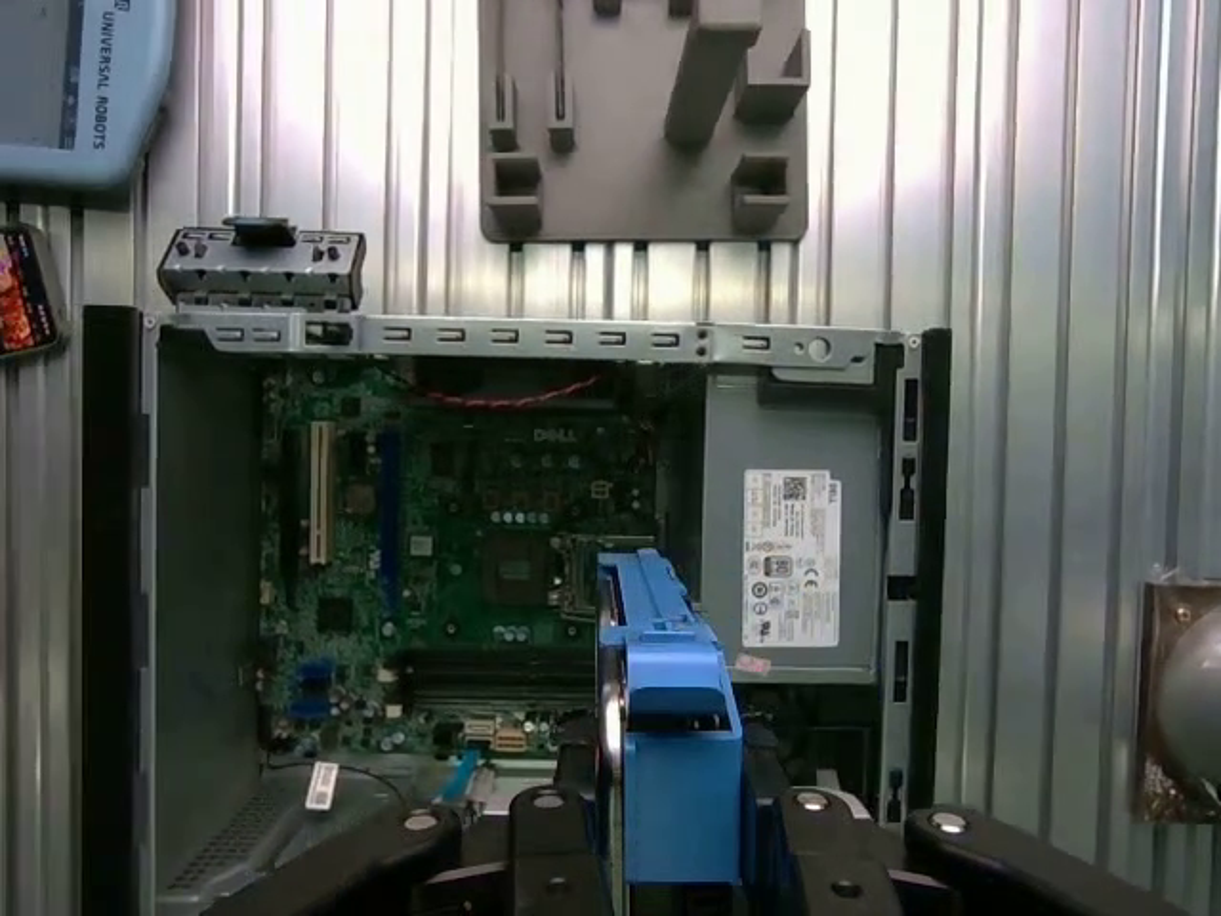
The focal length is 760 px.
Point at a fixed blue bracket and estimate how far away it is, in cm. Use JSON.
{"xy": [683, 726], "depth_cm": 13.7}
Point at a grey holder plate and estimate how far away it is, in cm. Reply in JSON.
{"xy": [662, 134], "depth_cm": 47.5}
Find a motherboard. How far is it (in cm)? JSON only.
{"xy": [439, 523], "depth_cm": 46.7}
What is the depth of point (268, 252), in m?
0.350
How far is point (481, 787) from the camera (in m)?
0.470
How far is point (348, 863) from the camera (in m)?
0.095
